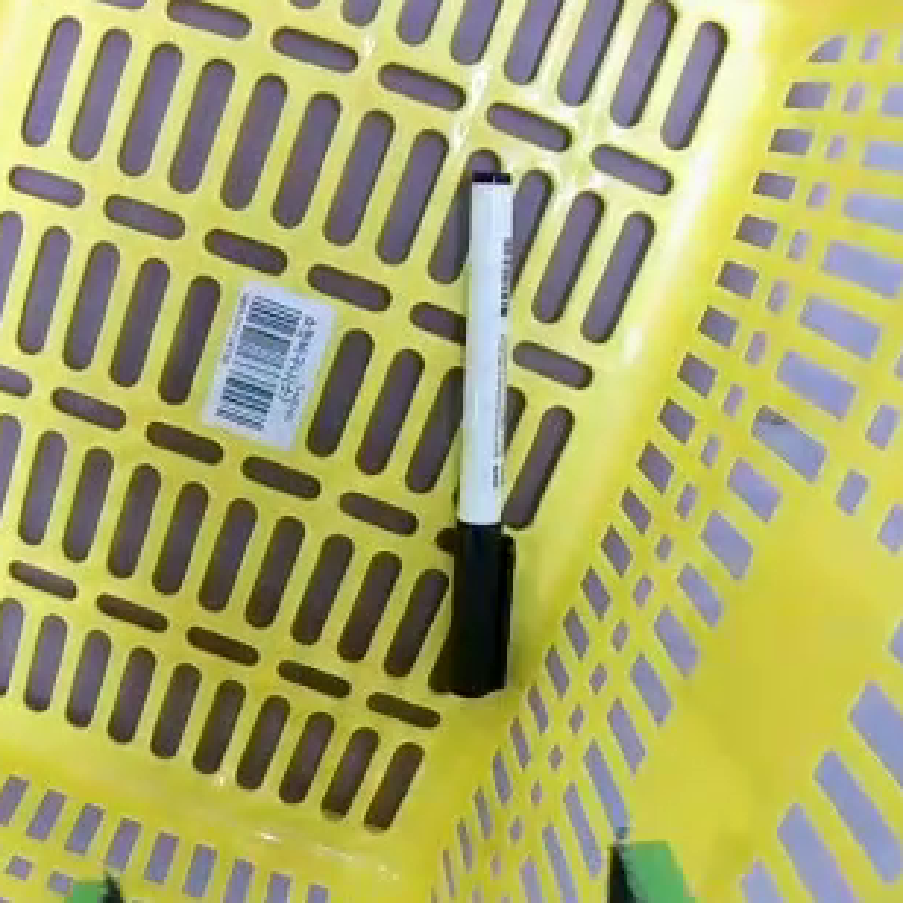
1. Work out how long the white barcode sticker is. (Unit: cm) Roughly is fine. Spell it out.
four centimetres
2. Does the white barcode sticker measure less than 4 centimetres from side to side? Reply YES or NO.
YES
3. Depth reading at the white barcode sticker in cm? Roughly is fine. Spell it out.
twenty-seven centimetres
